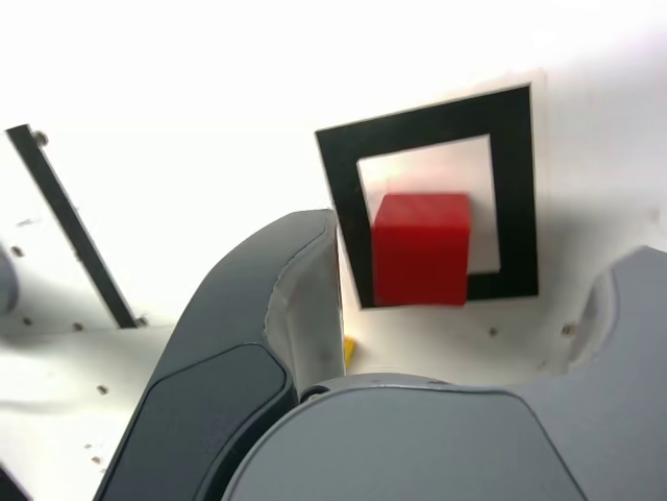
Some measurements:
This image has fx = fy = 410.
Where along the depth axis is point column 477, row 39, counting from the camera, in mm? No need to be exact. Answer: 166 millimeters
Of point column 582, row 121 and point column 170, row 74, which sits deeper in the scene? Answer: Point column 170, row 74
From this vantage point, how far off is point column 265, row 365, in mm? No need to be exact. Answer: 71 millimeters
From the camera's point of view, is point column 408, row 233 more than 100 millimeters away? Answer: Yes
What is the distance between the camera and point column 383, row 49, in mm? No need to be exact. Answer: 176 millimeters
